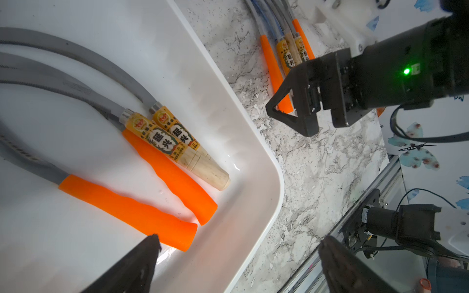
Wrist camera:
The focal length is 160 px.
### What side-to-side motion aligns the claw with the orange handle near (x=149, y=220)?
left: 9.9 cm

### What side-to-side motion aligns the claw with the orange-handled sickle near (x=274, y=68)?
right: 7.3 cm

### Tell me whether the orange-handled sickle near (x=274, y=68) is above or below the gripper axis in the wrist view, and how far.
up: 7.4 cm

### How much farther forward along the tool axis is the orange handle near (x=149, y=220) than the fingertips?
7.1 cm

